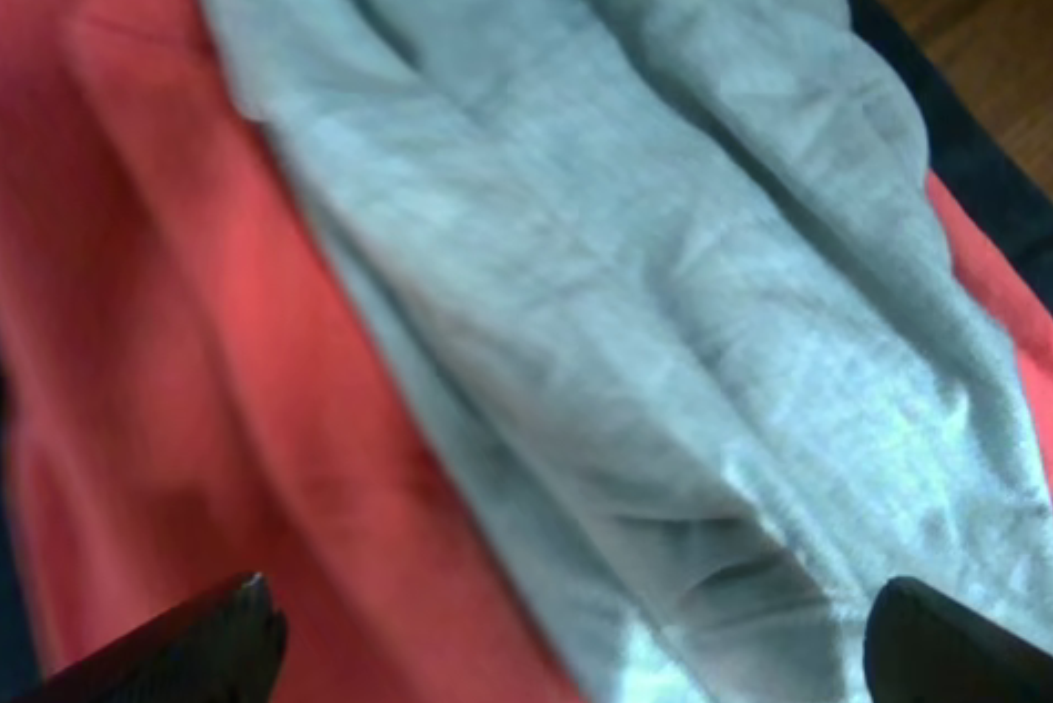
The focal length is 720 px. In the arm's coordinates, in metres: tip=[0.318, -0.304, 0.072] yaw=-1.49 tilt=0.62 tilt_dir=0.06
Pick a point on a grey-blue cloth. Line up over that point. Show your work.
Grey-blue cloth: pixel (595, 136)
Spot straight below the gripper: (567, 572)
Gap right in the picture ~ 0.004 m
Gap up in the picture ~ 0.091 m
Picture right, in the arm's axes = (cos(yaw), sin(yaw)) = (cos(-1.49), sin(-1.49)) = (0.081, -0.997)
Picture up, in the arm's axes = (-sin(yaw), cos(yaw)) = (0.997, 0.081)
Move = gap right * picture right + gap up * picture up = 0.004 * (0.081, -0.997) + 0.091 * (0.997, 0.081) = (0.091, 0.003) m
New position = tip + move = (0.318, -0.304) + (0.091, 0.003) = (0.409, -0.301) m
Distance to move = sqrt(0.091**2 + 0.003**2) = 0.091 m
Lined up before moving (within 0.02 m)? 0.091 >= 0.02, so no
